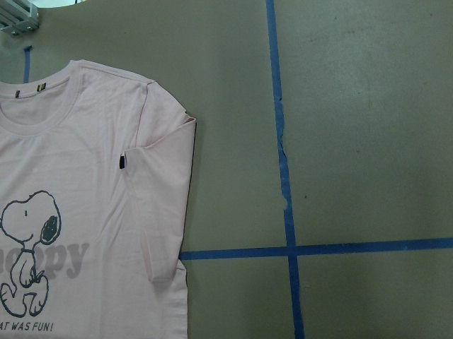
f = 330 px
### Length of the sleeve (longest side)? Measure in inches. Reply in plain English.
I'd say 8.9 inches.

